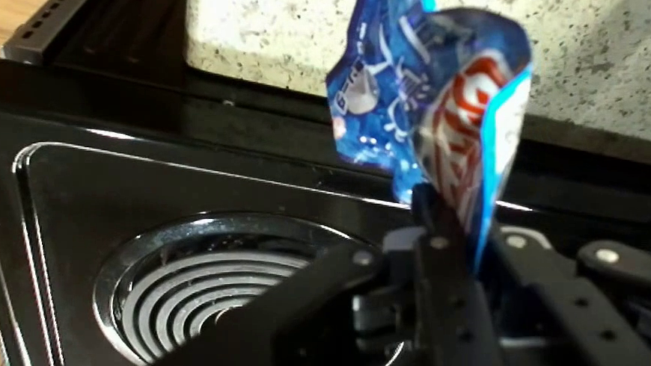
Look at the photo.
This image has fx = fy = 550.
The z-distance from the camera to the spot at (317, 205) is 31.7 centimeters.
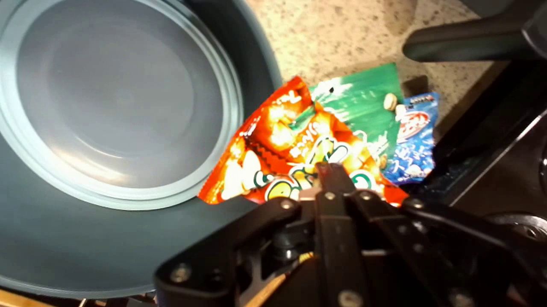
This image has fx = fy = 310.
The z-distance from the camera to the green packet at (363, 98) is 33.4 centimeters.
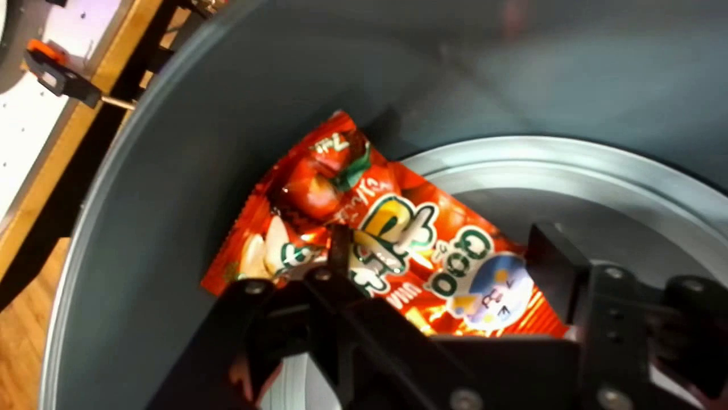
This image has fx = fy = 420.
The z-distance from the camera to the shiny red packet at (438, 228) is 16.1 centimeters.
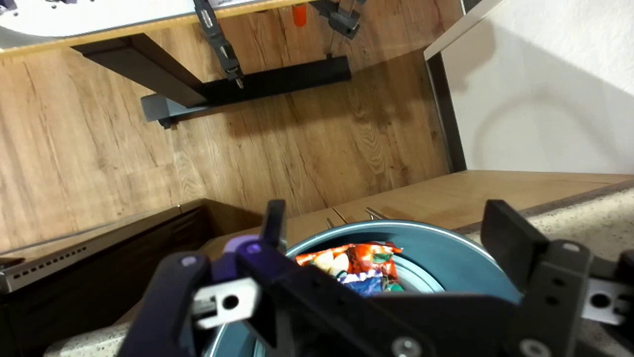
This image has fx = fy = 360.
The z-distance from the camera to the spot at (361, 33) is 125.4 centimeters.
